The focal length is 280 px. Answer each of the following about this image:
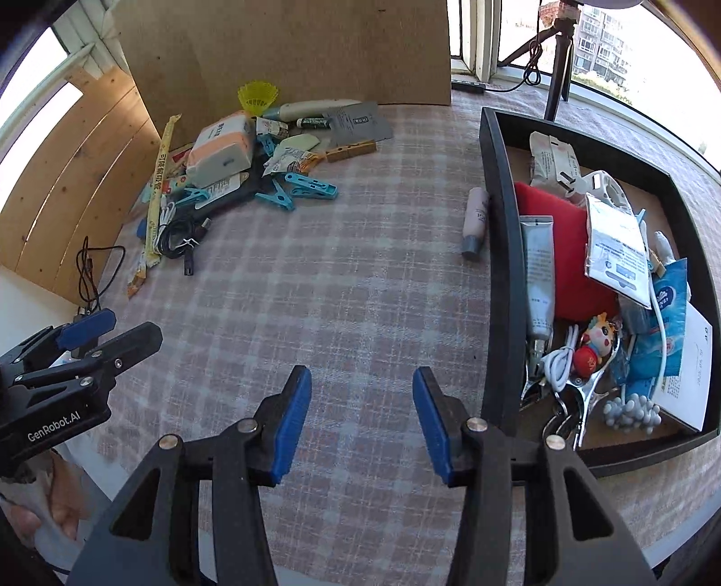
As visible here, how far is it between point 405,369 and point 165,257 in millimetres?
305

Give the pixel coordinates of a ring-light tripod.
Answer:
(556, 67)

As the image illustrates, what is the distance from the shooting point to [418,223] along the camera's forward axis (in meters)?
0.233

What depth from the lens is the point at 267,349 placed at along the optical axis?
0.705 feet

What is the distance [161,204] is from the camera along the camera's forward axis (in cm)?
28.3

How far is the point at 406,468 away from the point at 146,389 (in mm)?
267

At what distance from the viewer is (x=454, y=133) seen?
27.1 cm

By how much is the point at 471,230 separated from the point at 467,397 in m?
0.128

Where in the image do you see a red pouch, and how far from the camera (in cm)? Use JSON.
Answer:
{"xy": [563, 252], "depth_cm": 16.1}

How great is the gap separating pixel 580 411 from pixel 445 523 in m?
0.121

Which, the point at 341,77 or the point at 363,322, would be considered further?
the point at 341,77

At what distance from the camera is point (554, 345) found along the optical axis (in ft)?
0.557

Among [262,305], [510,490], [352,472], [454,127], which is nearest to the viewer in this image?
[510,490]

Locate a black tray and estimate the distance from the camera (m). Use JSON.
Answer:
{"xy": [500, 270], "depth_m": 0.178}

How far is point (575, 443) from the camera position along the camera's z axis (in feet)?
0.392

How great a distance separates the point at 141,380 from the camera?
0.736ft

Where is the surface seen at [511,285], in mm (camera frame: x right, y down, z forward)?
(93, -10, 154)

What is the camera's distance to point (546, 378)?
13.3 centimetres

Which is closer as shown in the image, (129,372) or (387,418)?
(387,418)

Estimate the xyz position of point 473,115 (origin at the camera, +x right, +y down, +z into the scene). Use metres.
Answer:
(0.147, -0.243, 0.282)

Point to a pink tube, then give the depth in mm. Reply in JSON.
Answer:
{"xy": [476, 221], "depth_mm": 205}
